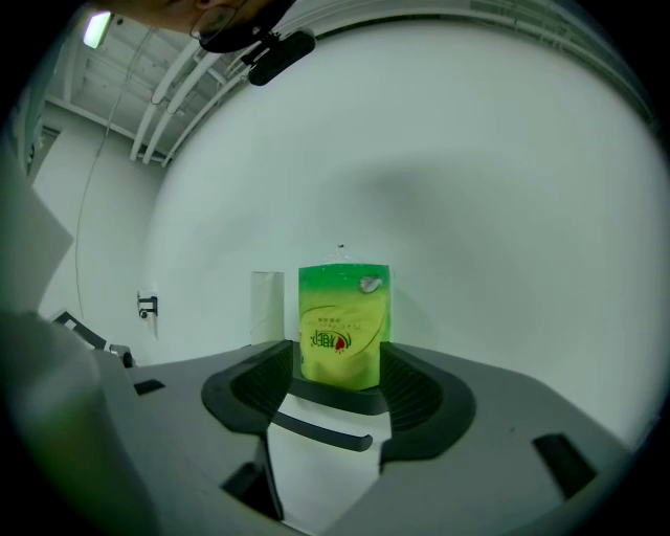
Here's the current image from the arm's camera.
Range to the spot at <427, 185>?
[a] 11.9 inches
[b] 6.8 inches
[b] 6.8 inches
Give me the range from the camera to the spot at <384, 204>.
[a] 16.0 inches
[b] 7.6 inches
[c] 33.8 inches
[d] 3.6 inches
[b] 7.6 inches
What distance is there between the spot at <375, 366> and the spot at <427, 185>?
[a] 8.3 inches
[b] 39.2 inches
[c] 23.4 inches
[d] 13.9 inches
[a] 8.3 inches
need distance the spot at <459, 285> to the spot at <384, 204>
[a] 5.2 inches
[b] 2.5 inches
[a] 5.2 inches
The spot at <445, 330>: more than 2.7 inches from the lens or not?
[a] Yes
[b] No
[a] Yes
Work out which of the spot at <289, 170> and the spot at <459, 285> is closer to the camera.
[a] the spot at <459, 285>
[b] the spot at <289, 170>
[a] the spot at <459, 285>
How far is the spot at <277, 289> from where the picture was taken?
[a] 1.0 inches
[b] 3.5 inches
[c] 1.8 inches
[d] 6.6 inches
[d] 6.6 inches
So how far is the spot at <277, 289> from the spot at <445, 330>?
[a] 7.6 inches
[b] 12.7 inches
[a] 7.6 inches
